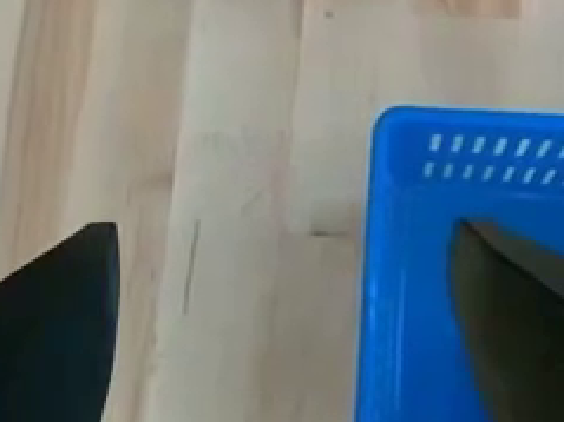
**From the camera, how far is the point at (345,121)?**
About 30.7 cm

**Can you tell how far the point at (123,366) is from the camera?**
About 30.2 cm

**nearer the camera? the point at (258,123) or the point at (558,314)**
The point at (558,314)

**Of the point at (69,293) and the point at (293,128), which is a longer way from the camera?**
The point at (293,128)

